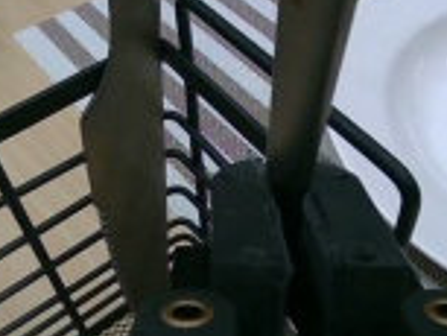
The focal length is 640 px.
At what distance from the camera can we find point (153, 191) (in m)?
0.160

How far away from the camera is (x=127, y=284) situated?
17.7 cm

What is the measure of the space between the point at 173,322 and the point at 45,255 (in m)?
0.104

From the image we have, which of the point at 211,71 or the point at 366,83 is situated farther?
the point at 211,71

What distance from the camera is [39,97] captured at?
12.1cm

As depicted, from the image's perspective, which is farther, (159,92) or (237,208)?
(159,92)

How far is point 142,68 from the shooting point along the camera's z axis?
0.138 m

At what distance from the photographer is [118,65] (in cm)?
13.5

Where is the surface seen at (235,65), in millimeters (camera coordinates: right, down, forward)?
(6, -53, 328)

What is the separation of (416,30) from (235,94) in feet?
0.299

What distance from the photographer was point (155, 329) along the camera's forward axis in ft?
0.219

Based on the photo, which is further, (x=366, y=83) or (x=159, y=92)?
(x=366, y=83)

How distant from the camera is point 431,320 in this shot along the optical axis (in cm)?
6.8

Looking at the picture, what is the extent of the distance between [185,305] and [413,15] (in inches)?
10.46

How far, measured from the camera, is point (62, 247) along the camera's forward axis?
0.859 feet

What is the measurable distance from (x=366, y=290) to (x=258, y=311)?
0.013 meters

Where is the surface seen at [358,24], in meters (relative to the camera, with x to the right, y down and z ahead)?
(0.062, -0.066, 0.293)
